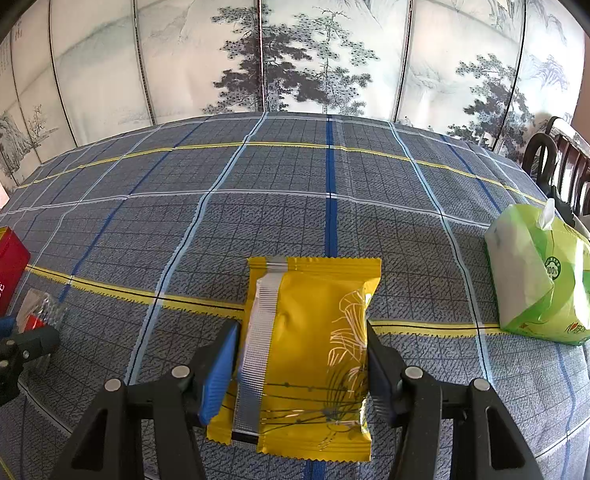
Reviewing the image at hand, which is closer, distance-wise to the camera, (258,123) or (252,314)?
(252,314)

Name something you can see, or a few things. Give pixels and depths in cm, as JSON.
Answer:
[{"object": "painted folding screen", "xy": [300, 49], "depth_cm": 61.8}, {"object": "yellow snack pack", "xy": [312, 342], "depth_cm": 9.5}, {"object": "grey-blue checked cloth", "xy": [300, 207], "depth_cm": 19.4}]

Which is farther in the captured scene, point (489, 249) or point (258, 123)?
point (258, 123)

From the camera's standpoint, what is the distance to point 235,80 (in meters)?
0.699

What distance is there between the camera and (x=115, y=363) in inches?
3.99

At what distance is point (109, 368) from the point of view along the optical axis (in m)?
0.098

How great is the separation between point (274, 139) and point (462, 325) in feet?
0.926

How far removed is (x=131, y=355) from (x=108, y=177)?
26.9cm

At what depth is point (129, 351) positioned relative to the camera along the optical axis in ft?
0.353

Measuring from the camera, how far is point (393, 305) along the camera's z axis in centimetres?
13.2

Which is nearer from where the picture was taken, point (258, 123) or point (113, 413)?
point (113, 413)

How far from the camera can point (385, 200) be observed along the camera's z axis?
204 millimetres

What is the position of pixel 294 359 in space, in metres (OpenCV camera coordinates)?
(0.000, 0.049, 0.091)

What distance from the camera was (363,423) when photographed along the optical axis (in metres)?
0.072

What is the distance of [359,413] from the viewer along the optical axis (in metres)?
0.075

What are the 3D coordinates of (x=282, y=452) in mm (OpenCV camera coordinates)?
(-5, 81, 67)

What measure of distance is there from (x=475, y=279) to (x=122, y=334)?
0.805ft

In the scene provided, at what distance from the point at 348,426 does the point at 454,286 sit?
12.1 centimetres
